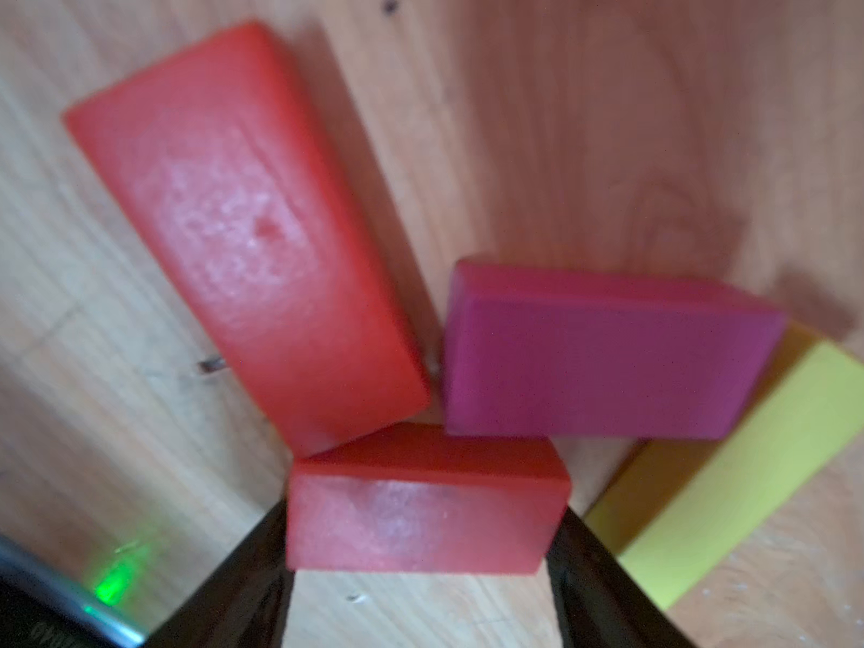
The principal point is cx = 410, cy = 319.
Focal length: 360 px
Q: Tell me the x, y and z of the yellow bar as seen from the camera, in centimetres, with x right, y down, z forward.
A: (6.5, 4.0, 8.5)
